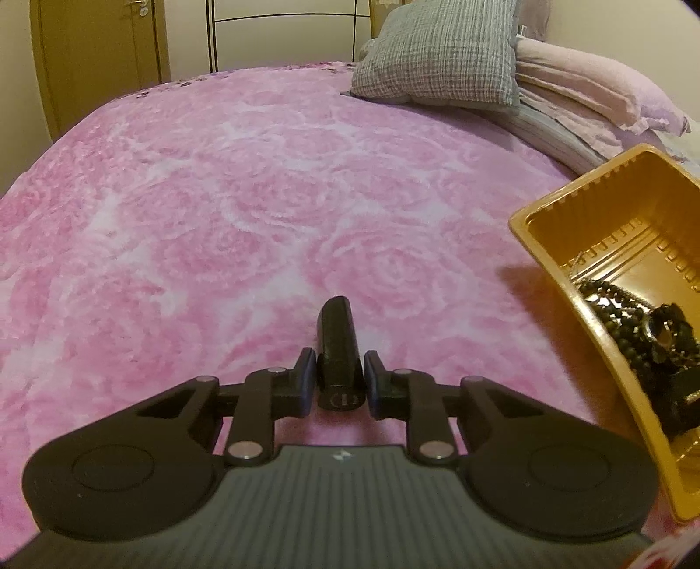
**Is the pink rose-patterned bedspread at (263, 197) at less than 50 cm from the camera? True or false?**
True

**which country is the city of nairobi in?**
nairobi is in kenya.

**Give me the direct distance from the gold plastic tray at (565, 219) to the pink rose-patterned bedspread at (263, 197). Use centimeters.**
28.9 cm

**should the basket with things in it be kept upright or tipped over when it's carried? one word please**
upright

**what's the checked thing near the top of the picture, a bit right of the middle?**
it's a grey checked pillow or cushion.

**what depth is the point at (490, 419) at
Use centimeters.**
6.8 cm

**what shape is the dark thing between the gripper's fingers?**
long and narrow with a rounded end

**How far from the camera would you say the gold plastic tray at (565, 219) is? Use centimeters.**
22.9 cm

